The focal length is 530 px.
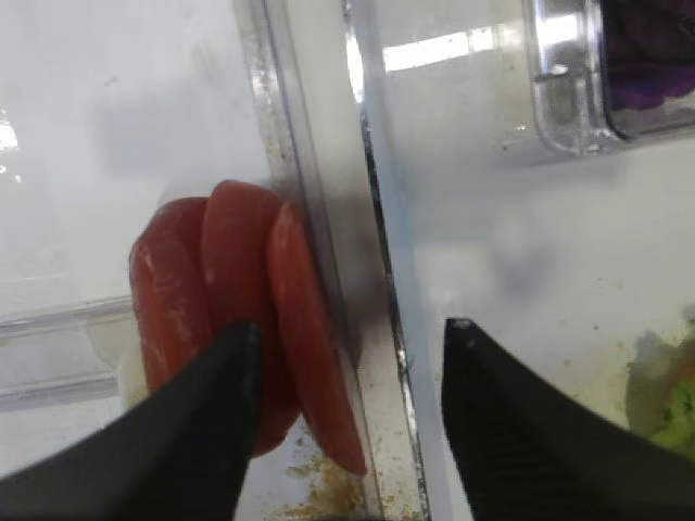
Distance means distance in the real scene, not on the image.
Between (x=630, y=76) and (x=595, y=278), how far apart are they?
67mm

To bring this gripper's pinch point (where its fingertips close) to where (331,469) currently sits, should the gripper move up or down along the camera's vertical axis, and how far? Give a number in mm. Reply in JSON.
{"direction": "down", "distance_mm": 63}

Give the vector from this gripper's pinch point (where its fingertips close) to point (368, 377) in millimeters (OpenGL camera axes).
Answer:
(6, -25, -78)

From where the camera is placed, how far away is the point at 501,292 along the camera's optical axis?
189 millimetres

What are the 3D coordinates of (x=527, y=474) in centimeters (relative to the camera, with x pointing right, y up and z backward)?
(2.4, -3.2, -7.2)

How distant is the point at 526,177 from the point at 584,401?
85mm

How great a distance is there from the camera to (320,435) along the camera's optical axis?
142 mm

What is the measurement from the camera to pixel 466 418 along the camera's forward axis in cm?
10.2

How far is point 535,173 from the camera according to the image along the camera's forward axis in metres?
0.181

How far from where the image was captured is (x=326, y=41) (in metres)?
0.177

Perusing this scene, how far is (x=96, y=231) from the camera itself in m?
0.194

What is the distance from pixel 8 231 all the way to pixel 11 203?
1.1 cm

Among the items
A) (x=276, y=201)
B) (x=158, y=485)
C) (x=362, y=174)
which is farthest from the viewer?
(x=362, y=174)

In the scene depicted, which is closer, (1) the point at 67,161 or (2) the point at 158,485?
(2) the point at 158,485

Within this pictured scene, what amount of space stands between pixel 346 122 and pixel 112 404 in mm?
140

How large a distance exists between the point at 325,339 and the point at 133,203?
0.314 ft

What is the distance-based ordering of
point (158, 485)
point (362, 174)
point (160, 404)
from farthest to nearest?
point (362, 174)
point (160, 404)
point (158, 485)

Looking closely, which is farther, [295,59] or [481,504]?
[295,59]

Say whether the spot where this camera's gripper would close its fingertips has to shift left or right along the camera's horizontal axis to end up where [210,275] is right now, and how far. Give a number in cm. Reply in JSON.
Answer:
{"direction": "left", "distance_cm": 3.8}

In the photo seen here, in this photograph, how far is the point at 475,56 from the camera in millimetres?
175

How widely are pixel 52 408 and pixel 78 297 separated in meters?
0.047

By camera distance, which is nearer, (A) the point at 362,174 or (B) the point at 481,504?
(B) the point at 481,504

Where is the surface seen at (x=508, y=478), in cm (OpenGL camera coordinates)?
(2.4, -3.6, -8.0)

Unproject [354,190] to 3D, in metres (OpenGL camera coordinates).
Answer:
(0.002, 0.016, -0.185)

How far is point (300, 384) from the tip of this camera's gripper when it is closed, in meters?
0.026

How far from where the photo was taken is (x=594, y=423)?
7.5 cm

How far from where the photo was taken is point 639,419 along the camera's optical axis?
7.64 inches
